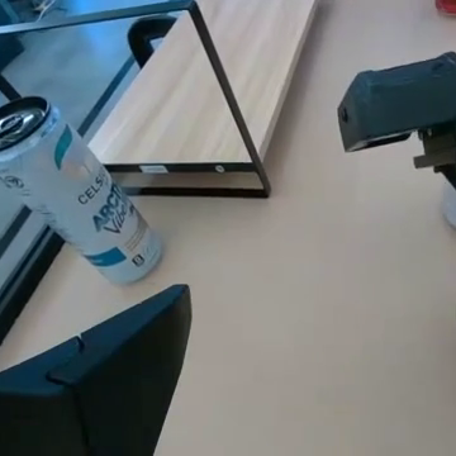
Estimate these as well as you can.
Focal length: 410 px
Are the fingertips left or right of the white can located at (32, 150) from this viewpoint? right
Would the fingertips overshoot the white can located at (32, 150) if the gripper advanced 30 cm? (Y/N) Y
